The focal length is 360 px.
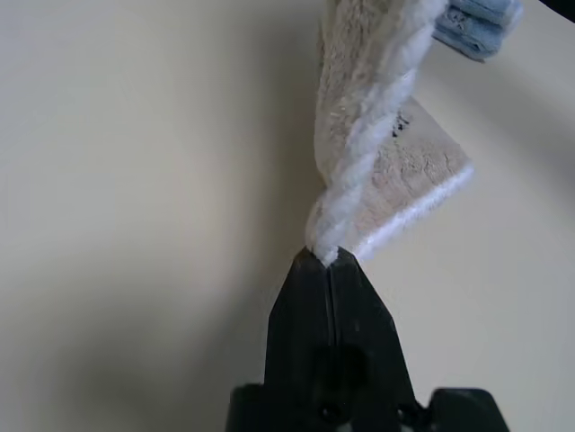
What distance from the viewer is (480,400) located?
61mm

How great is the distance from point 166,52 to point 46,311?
18.5 centimetres

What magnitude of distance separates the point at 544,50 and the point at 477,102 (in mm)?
232

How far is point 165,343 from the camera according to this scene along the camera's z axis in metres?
0.147

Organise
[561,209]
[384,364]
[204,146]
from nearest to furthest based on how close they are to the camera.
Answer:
[384,364] → [204,146] → [561,209]

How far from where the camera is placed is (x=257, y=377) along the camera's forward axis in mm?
148

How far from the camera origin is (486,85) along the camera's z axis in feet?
1.175

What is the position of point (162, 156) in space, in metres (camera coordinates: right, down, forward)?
(-0.069, -0.035, 0.197)

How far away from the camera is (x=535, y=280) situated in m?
0.235

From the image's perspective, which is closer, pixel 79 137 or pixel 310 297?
pixel 310 297

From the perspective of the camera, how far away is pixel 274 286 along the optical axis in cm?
17.2

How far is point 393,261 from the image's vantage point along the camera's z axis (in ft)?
0.666

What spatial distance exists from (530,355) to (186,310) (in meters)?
0.194

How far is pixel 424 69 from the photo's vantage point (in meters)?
0.338

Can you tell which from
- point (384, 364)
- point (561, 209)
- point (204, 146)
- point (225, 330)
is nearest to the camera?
point (384, 364)

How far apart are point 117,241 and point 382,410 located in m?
0.143

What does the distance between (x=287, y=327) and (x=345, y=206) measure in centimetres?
3.6

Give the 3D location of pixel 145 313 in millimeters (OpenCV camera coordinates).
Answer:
(-60, 40, 151)

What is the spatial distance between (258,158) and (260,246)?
6.0 cm

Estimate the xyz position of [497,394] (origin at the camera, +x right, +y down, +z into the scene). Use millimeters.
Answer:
(109, 90, 183)

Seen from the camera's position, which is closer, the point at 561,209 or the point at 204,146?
the point at 204,146

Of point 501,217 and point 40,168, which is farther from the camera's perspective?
point 501,217

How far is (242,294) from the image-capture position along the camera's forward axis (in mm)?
166
